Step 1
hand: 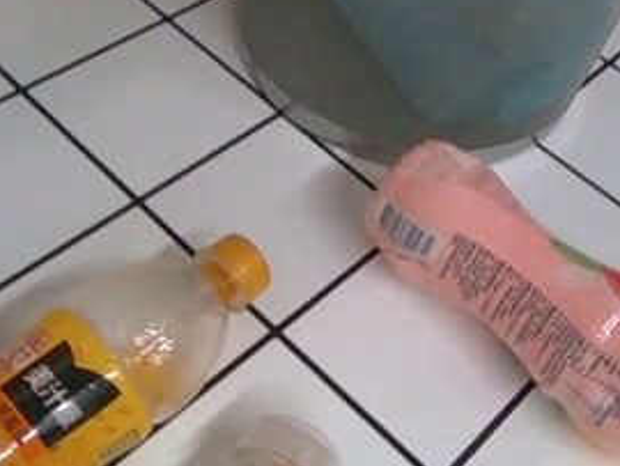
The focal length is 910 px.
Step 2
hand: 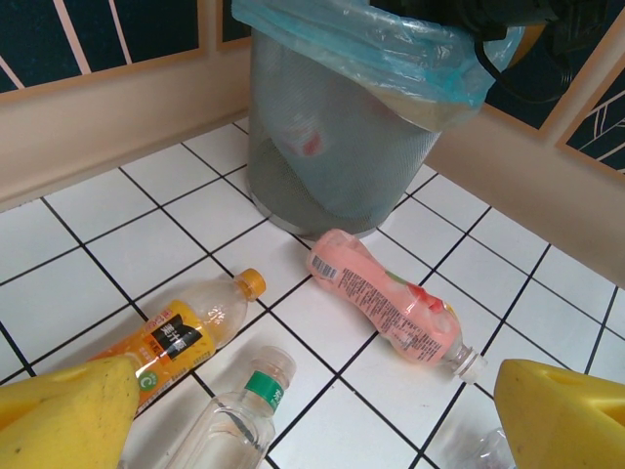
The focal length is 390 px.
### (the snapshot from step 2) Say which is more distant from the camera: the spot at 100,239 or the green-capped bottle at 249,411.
spot at 100,239

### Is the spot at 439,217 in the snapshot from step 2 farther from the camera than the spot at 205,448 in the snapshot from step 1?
yes

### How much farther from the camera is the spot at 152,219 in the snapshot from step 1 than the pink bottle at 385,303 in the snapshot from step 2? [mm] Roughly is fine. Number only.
75

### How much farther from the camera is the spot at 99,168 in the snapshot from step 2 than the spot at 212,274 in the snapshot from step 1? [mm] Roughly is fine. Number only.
130

